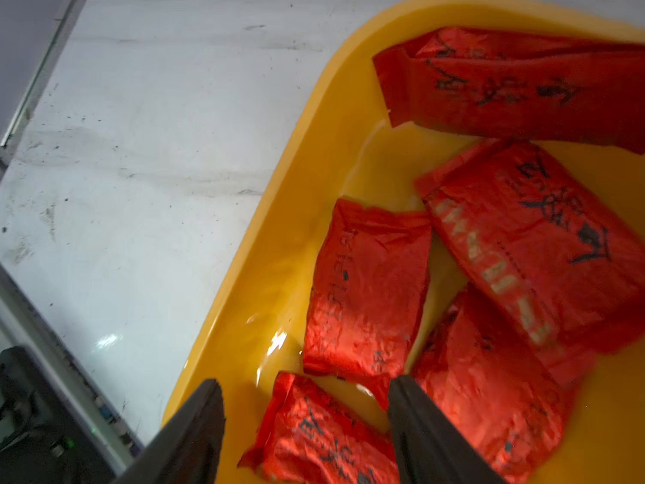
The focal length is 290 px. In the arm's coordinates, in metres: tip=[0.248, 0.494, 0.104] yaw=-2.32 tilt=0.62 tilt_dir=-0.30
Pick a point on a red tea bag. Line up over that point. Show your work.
Red tea bag: pixel (582, 290)
Where the gripper would land: (338, 342)
Error right in the image ≈ 0.097 m
Error up in the image ≈ 0.030 m
Image right, in the arm's axes = (cos(yaw), sin(yaw)) = (cos(-2.32), sin(-2.32)) = (-0.681, -0.732)
Image up, in the arm's axes = (-sin(yaw), cos(yaw)) = (0.732, -0.681)
Move = error right × image right + error up × image up = 0.097 × (-0.681, -0.732) + 0.030 × (0.732, -0.681) = (-0.044, -0.091) m
Target = tip + move = (0.248, 0.494) + (-0.044, -0.091) = (0.204, 0.403) m
Length of the move = √((-0.044)² + (-0.091)²) = 0.101 m
Lined up already (within 0.02 m)? 0.101 ≥ 0.02, so no
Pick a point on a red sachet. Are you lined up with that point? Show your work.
Red sachet: pixel (465, 80)
Where the gripper would land: (338, 342)
Error right in the image ≈ 0.057 m
Error up in the image ≈ 0.106 m
Image right, in the arm's axes = (cos(yaw), sin(yaw)) = (cos(-2.32), sin(-2.32)) = (-0.681, -0.732)
Image up, in the arm's axes = (-sin(yaw), cos(yaw)) = (0.732, -0.681)
Move = error right × image right + error up × image up = 0.057 × (-0.681, -0.732) + 0.106 × (0.732, -0.681) = (0.039, -0.114) m
Target = tip + move = (0.248, 0.494) + (0.039, -0.114) = (0.287, 0.380) m
Length of the move = √(0.039² + (-0.114)²) = 0.120 m
Lined up (within 0.02 m)? 0.120 ≥ 0.02, so no
